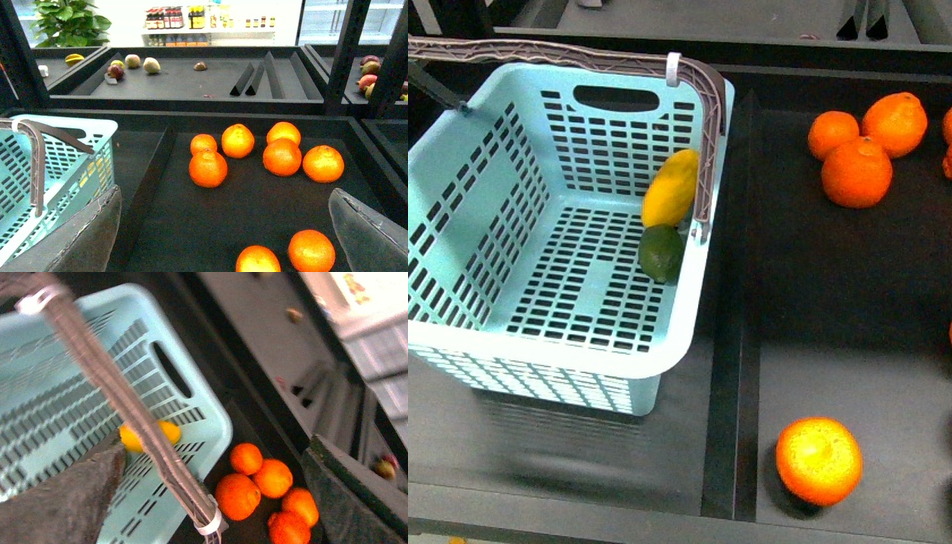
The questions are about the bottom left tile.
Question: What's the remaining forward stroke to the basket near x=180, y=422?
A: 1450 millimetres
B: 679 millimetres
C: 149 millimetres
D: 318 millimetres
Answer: D

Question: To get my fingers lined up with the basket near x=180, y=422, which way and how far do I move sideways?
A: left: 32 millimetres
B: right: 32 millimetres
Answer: A

